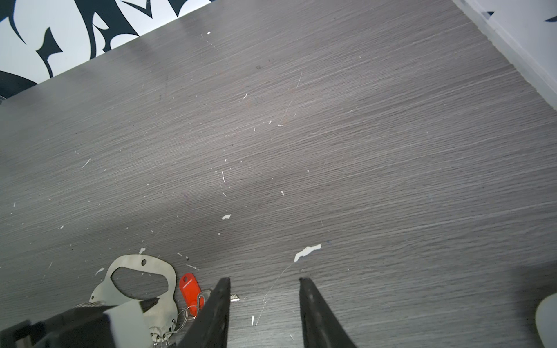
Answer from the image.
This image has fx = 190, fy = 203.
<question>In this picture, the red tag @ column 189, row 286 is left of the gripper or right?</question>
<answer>Left.</answer>
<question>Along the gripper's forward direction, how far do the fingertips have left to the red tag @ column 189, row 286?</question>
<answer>~3.9 inches.</answer>
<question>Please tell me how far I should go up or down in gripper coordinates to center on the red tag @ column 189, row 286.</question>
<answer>Down by 5.4 inches.</answer>
